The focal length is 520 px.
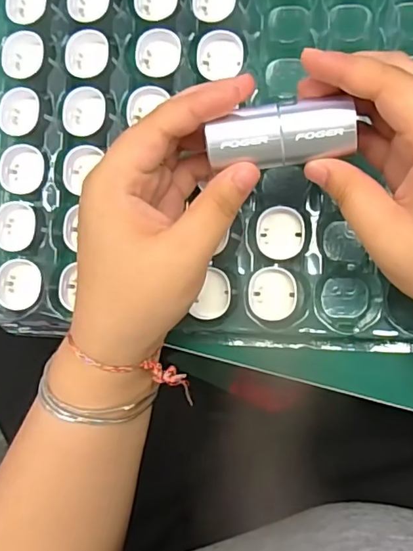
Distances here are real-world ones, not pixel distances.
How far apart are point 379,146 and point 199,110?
9.2 centimetres

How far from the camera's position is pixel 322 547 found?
23.4 cm

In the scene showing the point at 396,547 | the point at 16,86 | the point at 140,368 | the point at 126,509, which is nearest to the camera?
the point at 396,547

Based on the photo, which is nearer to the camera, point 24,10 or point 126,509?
point 126,509

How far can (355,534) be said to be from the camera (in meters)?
0.234

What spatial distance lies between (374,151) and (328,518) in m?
0.181

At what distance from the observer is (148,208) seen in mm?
248

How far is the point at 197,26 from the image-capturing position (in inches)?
12.49

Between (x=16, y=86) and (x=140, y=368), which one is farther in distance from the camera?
(x=16, y=86)

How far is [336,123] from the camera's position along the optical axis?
23.7 centimetres

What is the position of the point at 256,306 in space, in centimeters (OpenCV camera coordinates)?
(3.0, 1.8, 30.8)

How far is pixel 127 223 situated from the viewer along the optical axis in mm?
242

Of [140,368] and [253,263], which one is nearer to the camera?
[140,368]

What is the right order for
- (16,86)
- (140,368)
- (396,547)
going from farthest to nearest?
(16,86) > (140,368) > (396,547)

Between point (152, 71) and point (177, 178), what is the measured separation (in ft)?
0.297

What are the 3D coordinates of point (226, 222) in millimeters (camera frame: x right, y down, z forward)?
(10, -26, 250)

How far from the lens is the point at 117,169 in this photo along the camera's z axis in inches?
9.40

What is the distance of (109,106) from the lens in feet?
1.060

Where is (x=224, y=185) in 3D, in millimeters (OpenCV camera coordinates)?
(9, -43, 247)

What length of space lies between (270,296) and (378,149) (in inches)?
4.12

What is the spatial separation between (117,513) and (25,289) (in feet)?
0.481

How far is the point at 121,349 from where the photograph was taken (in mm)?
260

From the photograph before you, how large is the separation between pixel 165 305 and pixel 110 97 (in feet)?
0.491
